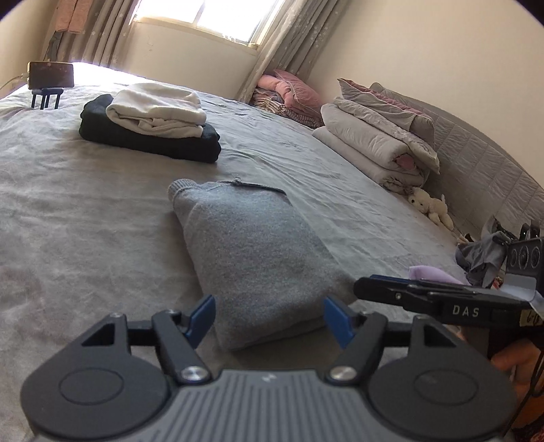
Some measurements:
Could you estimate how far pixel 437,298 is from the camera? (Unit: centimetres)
Somewhere near 14.1 centimetres.
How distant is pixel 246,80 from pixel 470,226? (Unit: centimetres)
They're about 234.0 centimetres apart.
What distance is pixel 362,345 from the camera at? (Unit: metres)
Looks like 0.075 metres.
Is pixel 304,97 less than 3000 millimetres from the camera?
yes
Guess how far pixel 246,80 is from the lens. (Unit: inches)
87.3 inches, roughly.
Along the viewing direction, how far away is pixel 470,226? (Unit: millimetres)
The depth is 1120 millimetres.
